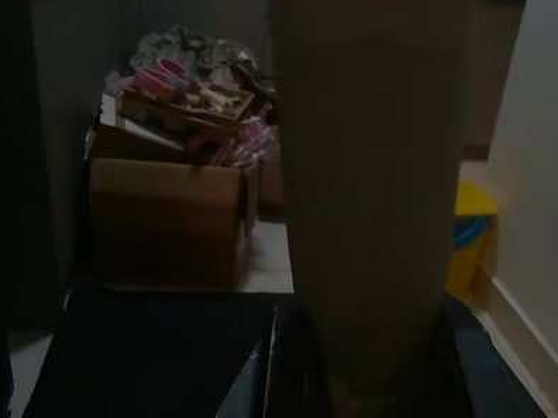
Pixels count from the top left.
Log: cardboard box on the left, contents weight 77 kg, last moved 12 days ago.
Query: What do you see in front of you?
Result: In a dim room, a tall brownish shape blocks the middle of my view, with a cardboard box and a pile of assorted items behind it on the left and a yellow object by the wall on the right.
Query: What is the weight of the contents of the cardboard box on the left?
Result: 77 kg
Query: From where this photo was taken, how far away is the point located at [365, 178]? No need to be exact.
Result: 70 mm
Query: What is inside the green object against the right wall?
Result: The object by the right wall is yellow, not green.
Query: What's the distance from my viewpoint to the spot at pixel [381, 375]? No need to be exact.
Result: 87 mm
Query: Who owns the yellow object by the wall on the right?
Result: I can't tell from the photo.
